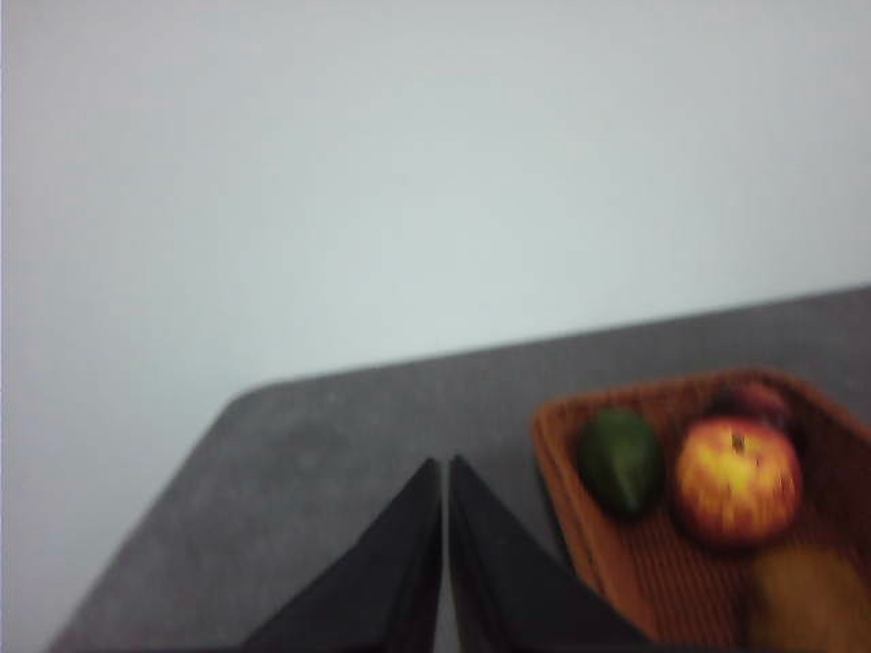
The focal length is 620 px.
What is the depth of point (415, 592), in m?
0.087
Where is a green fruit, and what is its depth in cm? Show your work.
Pixel: (622, 461)
Endpoints: (619, 407), (619, 520)
Apparent span = 520 - 407 = 113 px
Physical span ~ 7.5 cm
Distance from the camera = focal length * physical span / apparent span = 620 * 7.5 / 113 = 41.2 cm
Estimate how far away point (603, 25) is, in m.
0.639
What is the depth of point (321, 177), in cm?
67.7
